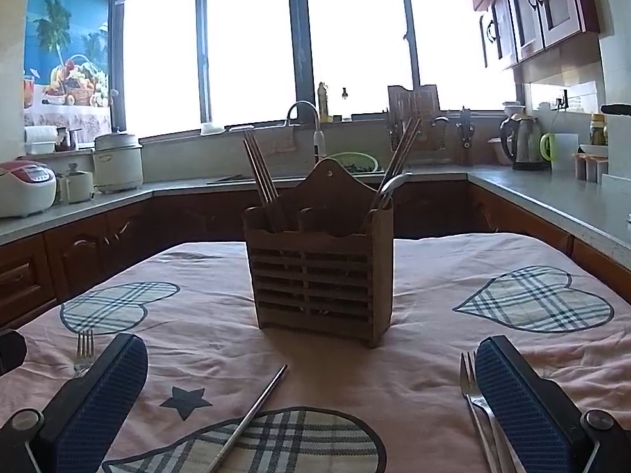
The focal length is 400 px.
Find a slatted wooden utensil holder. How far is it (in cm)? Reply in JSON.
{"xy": [323, 280], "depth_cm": 39.7}
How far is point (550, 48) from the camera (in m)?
1.10
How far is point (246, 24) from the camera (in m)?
2.31
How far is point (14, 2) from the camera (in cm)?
133.5
